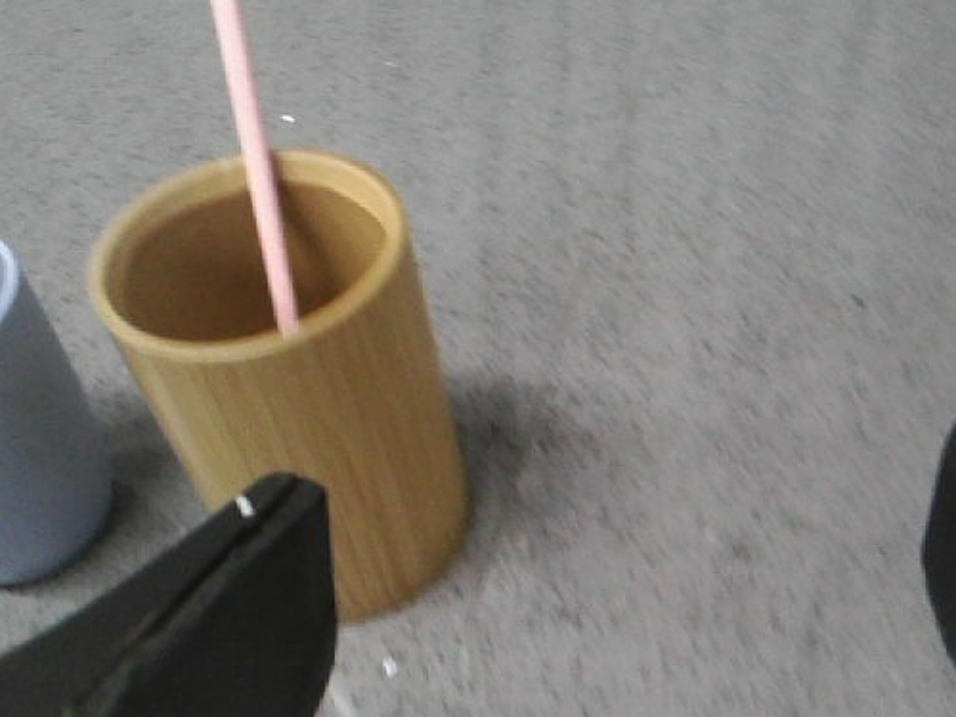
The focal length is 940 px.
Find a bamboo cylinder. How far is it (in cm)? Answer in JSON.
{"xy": [339, 402], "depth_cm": 24.6}
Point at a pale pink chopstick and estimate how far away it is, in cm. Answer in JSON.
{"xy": [259, 188], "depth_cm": 26.7}
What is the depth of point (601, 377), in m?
0.38
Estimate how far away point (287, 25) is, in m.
0.61
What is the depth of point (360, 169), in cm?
27.5
